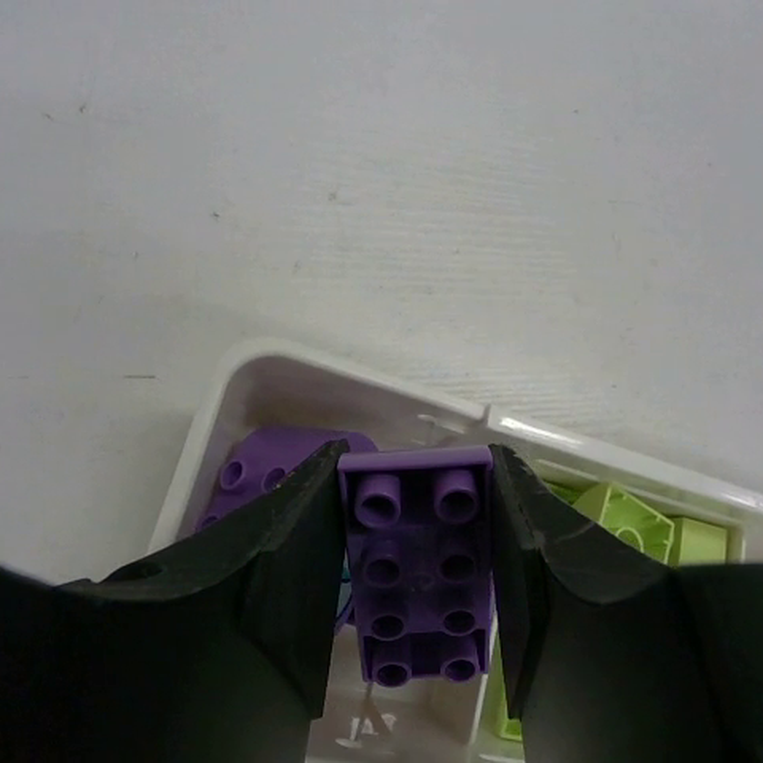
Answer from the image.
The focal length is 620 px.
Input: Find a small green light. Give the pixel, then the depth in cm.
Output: no small green light visible
